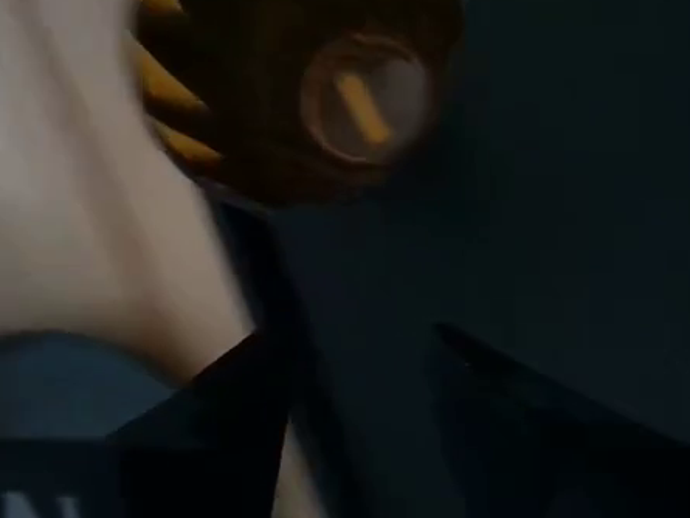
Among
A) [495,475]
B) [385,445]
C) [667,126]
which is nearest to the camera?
[495,475]

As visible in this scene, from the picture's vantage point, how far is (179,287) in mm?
262

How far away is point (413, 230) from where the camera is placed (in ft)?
0.75

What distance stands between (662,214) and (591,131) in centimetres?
4.3

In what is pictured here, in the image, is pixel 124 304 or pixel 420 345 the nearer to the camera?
pixel 420 345

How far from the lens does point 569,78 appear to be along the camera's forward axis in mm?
205

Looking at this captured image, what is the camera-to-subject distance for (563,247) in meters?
0.21

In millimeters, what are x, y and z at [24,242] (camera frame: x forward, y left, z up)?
(282, 187, 10)

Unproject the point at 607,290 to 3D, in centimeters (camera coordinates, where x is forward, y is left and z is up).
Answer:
(21.3, -10.8, -1.3)

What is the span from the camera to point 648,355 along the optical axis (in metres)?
0.21

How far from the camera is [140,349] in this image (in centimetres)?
27.3

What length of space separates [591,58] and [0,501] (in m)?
0.23

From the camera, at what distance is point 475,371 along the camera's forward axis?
8.1 centimetres

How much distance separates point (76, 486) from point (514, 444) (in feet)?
0.19

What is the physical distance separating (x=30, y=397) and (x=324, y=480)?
0.608 feet

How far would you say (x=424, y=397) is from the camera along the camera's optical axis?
0.24 metres

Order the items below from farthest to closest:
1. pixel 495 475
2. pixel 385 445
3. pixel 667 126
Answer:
pixel 385 445
pixel 667 126
pixel 495 475

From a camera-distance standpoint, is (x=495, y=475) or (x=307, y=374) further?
(x=307, y=374)

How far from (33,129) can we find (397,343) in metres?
0.23

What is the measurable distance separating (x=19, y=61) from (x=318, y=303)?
212 mm

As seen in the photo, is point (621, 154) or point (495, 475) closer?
point (495, 475)

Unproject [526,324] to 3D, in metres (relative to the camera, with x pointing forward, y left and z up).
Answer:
(0.223, -0.079, -0.029)

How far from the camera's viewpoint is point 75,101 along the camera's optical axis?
261mm
